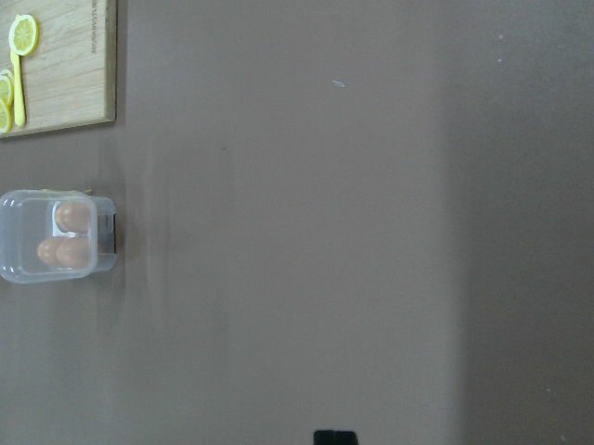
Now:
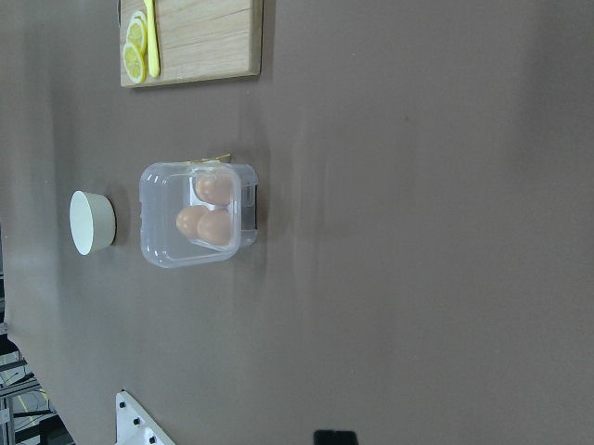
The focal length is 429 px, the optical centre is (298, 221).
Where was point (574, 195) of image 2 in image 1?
[327, 192]
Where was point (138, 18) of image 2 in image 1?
[5, 75]
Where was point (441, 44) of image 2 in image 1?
[242, 94]
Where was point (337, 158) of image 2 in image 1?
[178, 183]
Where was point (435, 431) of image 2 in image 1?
[262, 395]
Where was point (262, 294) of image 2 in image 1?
[122, 312]
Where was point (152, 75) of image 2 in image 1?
[18, 124]
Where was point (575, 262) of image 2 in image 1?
[333, 238]
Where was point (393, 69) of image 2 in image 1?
[213, 113]
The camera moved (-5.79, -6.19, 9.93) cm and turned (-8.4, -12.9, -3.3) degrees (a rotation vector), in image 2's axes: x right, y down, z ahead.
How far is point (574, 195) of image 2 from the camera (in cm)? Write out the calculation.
In image 1: (327, 192)
Lens distortion: small
With the camera's turn undone = (327, 192) rotated by (8.4, 12.9, 3.3) degrees = (433, 130)
Shift in x = 433 - 574 = -141 px
Pixels from centre = 433 - 298 = 135 px
Depth = (focal length * move right - pixels from centre * move ahead) / shift = (429 * (-5.79) - 135 * 9.93) / (-141) = (-2483.91 - 1340.55) / (-141) = -3824.46 / (-141) = 27.1 cm
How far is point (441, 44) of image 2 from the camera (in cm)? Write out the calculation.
In image 1: (242, 94)
Lens distortion: small
With the camera's turn undone = (242, 94) rotated by (8.4, 12.9, 3.3) degrees = (348, 22)
Shift in x = 348 - 441 = -93 px
Pixels from centre = 348 - 298 = 50 px
Depth = (focal length * move right - pixels from centre * move ahead) / shift = (429 * (-5.79) - 50 * 9.93) / (-93) = (-2483.91 - 496.5) / (-93) = -2980.41 / (-93) = 32.0 cm
